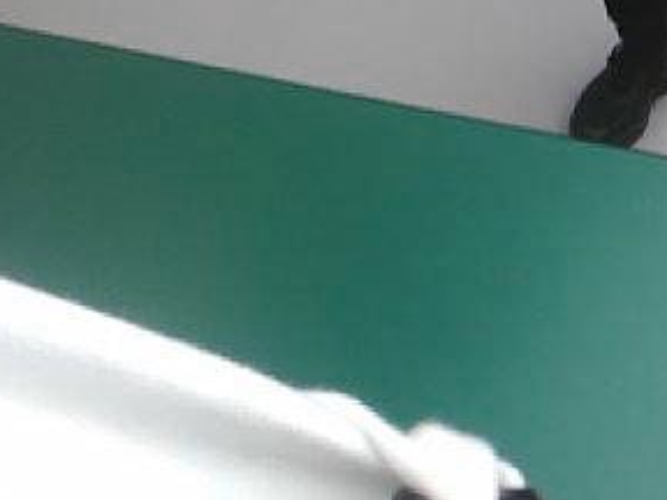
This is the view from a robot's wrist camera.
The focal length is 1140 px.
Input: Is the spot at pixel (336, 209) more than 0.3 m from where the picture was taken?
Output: Yes.
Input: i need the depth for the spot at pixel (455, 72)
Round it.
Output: Approx. 1.67 m.
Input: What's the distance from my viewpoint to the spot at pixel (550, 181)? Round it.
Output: Approx. 0.64 m.
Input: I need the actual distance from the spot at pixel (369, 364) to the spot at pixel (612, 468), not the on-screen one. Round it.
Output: Approx. 0.14 m.
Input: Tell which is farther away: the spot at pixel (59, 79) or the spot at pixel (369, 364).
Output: The spot at pixel (59, 79).
